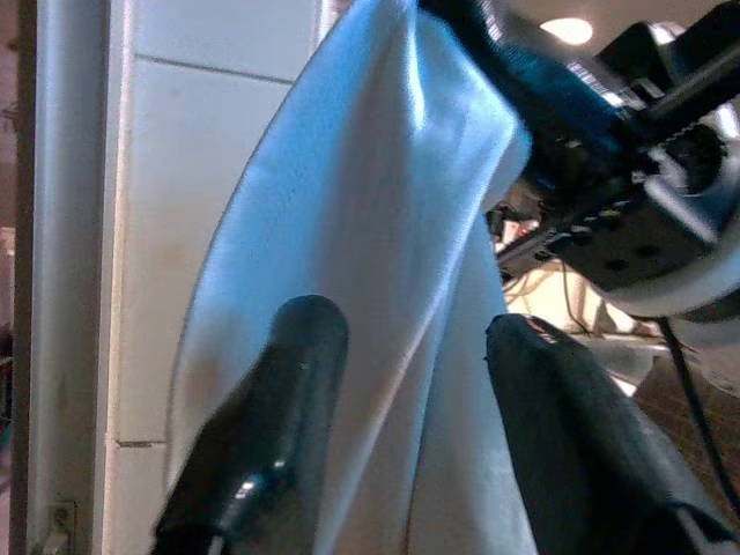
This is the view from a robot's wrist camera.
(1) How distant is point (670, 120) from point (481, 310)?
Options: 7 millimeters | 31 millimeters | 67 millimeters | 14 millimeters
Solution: 67 millimeters
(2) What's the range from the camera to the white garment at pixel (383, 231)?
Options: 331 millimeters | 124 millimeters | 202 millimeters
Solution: 124 millimeters
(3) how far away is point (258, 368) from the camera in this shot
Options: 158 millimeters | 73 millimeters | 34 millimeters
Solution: 73 millimeters
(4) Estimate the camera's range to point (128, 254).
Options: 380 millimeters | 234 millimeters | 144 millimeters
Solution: 380 millimeters
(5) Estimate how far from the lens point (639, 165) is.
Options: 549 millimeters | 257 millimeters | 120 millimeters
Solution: 120 millimeters
